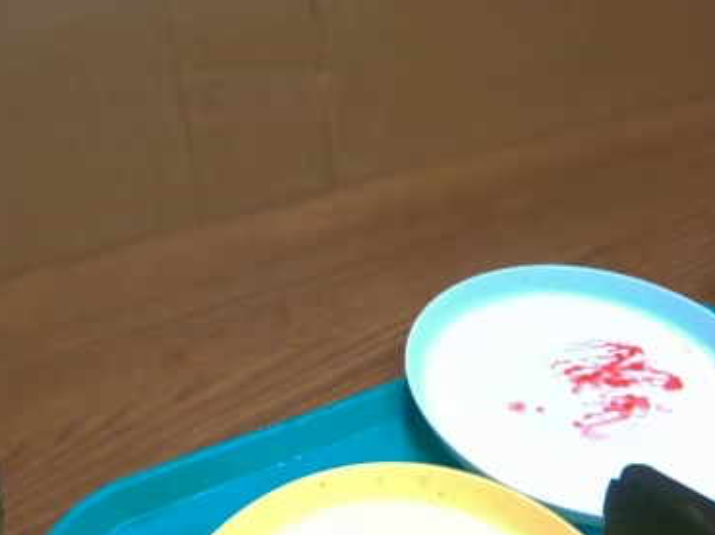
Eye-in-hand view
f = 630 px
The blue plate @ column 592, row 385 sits 29.9 cm from the gripper's fingertips.
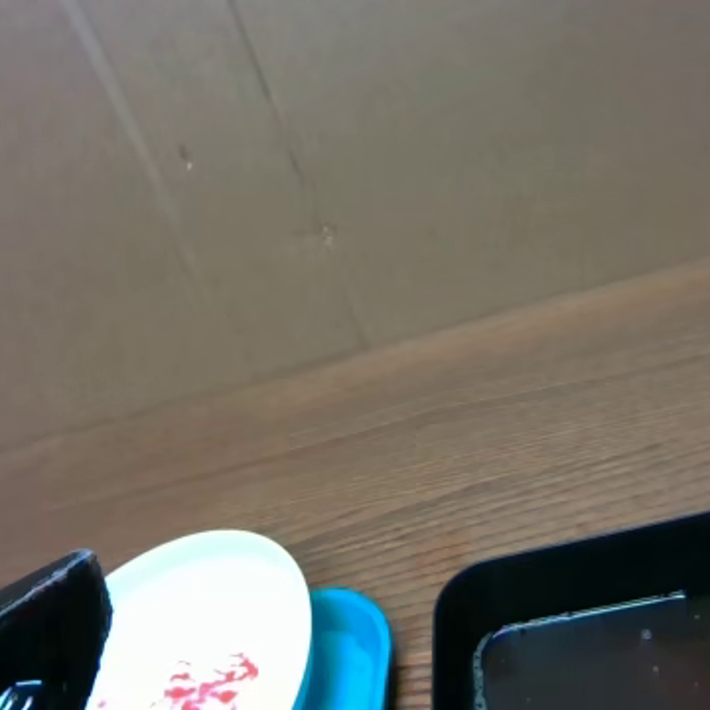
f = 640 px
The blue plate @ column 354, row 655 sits 25.0 cm from the gripper's fingertips.
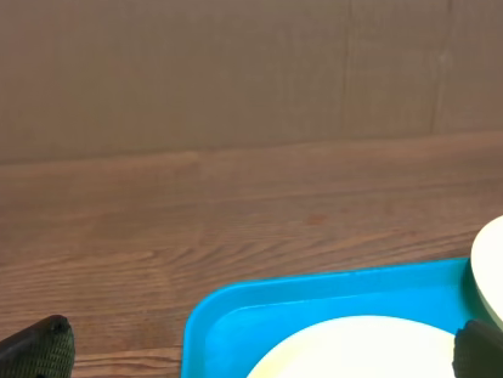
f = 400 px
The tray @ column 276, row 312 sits 23.2 cm from the gripper's fingertips.
